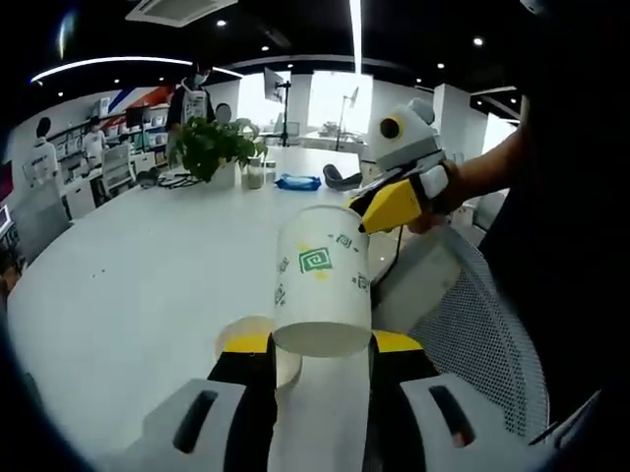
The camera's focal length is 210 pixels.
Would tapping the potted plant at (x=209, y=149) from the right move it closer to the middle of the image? no
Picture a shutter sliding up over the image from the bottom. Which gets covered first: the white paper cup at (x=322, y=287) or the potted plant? the white paper cup
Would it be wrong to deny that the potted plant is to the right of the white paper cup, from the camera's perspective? no
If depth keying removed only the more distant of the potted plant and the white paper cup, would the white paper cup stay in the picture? yes
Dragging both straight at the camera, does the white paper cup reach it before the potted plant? yes
